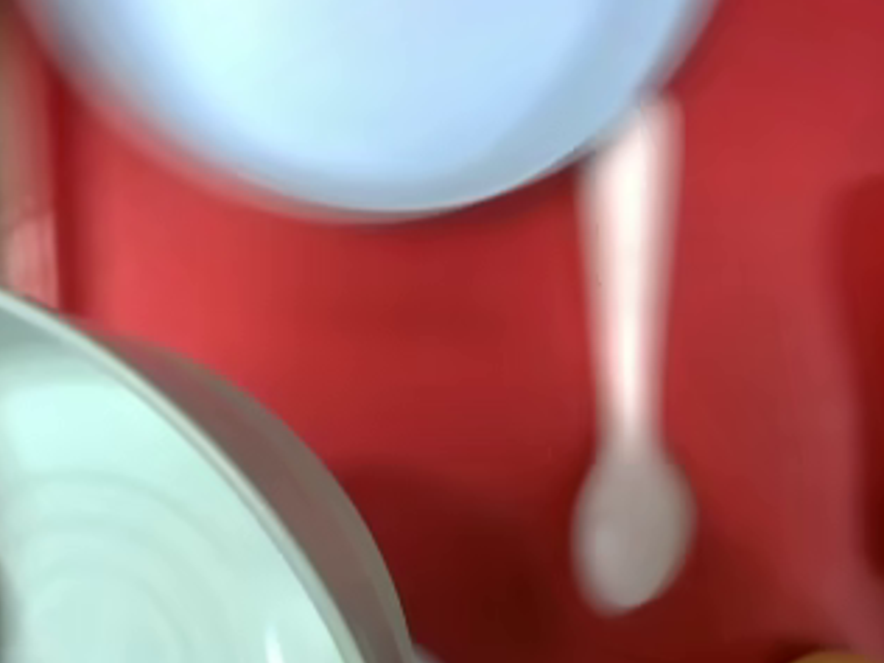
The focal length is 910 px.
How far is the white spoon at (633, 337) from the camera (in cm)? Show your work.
Physical span ≈ 15.1 cm
Edge pixels: (633, 113), (633, 608)
Span in the image = 608 - 113 = 495 px
Distance = focal length * physical span / span in the image = 910 * 15.1 / 495 = 27.8 cm
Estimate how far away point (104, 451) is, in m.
0.13
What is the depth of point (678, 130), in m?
0.27
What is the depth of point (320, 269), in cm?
26.5
